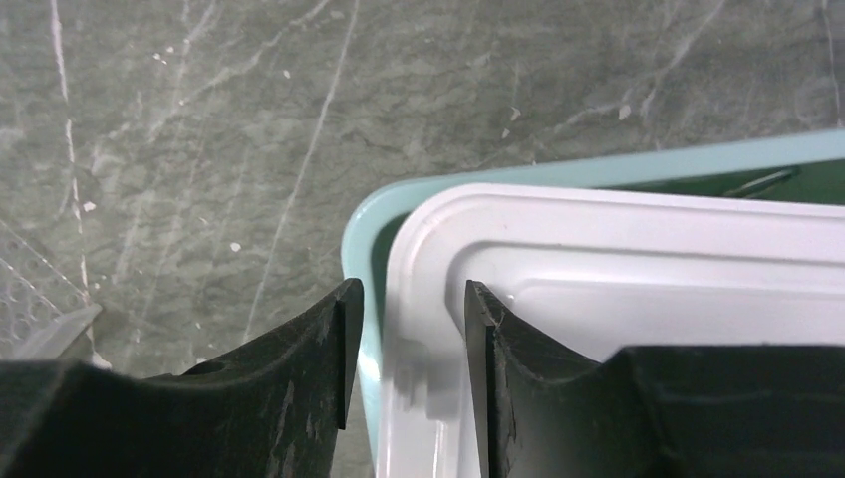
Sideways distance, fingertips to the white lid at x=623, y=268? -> For the white lid at x=623, y=268: 7.8 cm right.
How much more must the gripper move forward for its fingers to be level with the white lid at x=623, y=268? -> 1.4 cm ahead.
